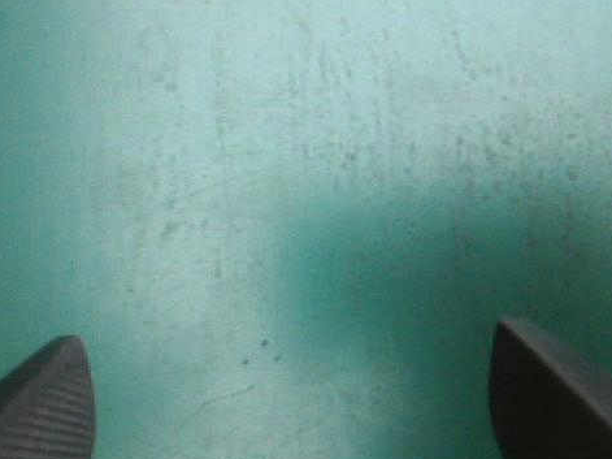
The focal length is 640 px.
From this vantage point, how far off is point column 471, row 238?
Depth: 393mm.
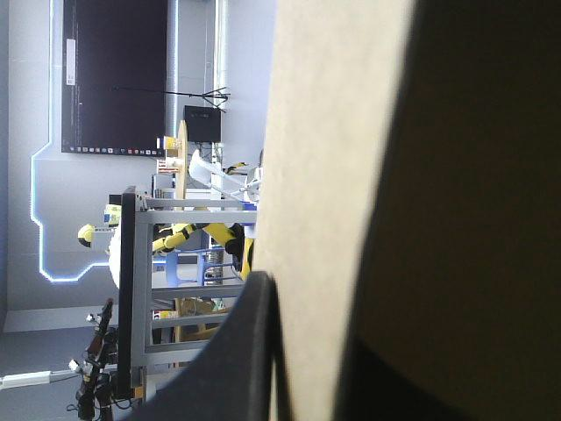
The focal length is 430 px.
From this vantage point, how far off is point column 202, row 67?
Depth: 4668mm.
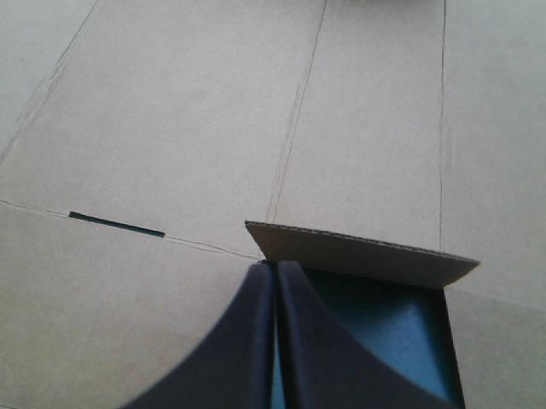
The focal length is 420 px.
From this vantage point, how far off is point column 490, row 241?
Depth: 276mm.
